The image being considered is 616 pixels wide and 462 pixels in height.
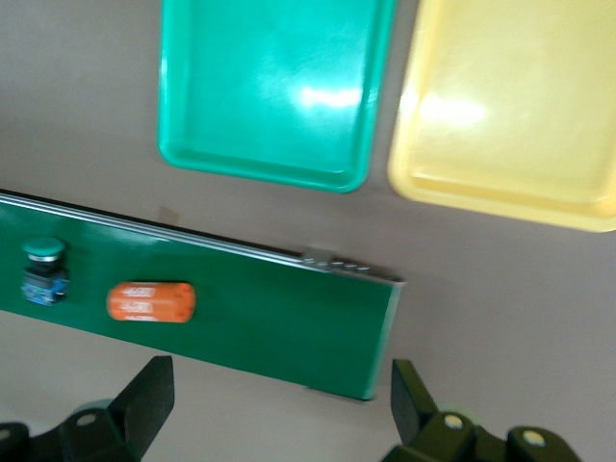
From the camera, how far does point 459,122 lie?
412 mm

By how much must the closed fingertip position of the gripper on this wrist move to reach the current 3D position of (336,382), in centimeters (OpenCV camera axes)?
(4.2, 11.8, 27.7)

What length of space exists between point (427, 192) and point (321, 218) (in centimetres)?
12.9

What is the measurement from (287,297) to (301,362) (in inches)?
3.26

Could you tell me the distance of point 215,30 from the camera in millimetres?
428

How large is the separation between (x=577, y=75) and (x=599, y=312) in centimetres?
27.2

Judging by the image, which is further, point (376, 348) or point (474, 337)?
point (474, 337)

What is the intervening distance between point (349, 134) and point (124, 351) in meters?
0.459

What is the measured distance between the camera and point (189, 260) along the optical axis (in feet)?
1.406

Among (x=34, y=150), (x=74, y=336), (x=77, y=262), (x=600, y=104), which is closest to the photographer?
(x=600, y=104)

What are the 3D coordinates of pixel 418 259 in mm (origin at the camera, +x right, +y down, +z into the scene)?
(132, 33, 458)

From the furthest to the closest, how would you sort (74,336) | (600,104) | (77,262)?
(74,336)
(77,262)
(600,104)

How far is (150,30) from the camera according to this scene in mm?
438

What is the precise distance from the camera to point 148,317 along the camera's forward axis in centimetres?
42.4

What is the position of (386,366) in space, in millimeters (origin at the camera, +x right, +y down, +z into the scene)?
(102, 180, 499)

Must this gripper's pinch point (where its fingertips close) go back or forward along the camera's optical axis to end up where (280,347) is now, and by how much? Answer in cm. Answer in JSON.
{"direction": "forward", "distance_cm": 27.5}

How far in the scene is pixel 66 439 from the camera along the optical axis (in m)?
0.098

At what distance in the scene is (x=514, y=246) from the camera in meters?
0.436

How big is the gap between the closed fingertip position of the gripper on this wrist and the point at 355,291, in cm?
25.3

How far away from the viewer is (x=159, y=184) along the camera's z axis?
48.5 cm

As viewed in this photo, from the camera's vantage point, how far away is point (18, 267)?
464mm

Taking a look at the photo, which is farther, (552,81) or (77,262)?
(77,262)

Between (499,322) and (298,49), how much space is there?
40.7 centimetres

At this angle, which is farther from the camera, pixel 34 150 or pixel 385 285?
pixel 34 150

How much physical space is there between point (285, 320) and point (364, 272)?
0.106 metres

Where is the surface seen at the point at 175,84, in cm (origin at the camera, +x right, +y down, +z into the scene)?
(-16.0, -17.6, 43.9)

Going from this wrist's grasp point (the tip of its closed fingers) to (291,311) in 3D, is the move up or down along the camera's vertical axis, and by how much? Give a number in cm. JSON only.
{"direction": "down", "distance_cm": 3.0}
